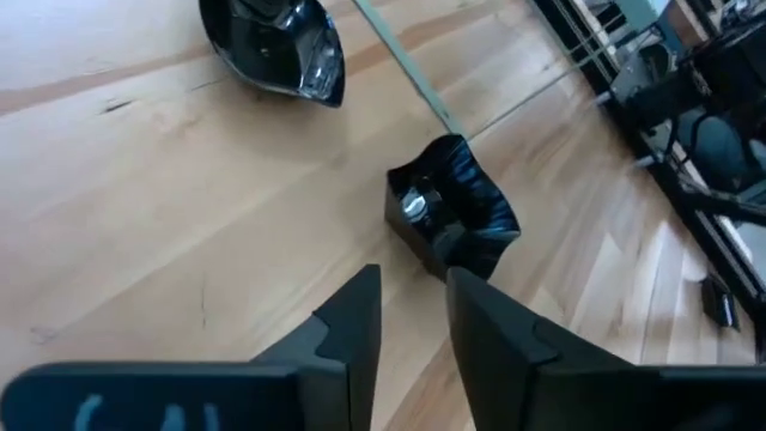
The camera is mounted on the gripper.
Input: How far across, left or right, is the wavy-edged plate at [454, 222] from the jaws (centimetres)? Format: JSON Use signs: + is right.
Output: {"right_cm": 3.9}
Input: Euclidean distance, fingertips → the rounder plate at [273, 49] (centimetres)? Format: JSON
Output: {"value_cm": 18.5}
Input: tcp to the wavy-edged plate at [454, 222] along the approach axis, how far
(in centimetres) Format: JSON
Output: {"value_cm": 16.6}
